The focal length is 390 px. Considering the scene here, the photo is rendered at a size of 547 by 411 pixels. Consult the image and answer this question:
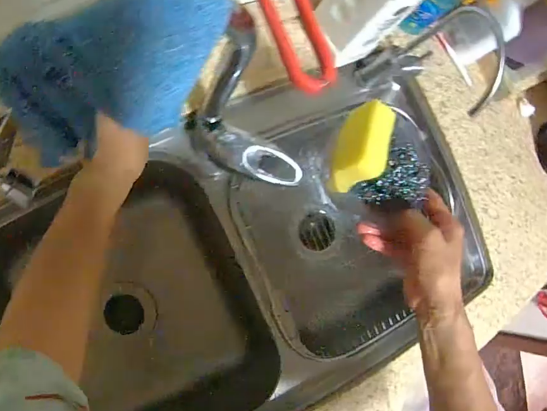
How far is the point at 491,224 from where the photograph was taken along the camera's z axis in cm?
56.9

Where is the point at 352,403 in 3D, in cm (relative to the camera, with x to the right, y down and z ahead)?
(11.4, 26.5, 47.5)

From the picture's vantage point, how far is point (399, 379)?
1.617 ft

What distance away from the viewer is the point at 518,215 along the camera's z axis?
1.927ft

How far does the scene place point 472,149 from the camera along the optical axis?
1.887ft

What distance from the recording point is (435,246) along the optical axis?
1.152 ft

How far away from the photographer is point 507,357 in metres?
1.443

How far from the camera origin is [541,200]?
61.2 cm

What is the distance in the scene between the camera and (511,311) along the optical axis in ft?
1.857

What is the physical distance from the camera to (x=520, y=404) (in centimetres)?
143.8
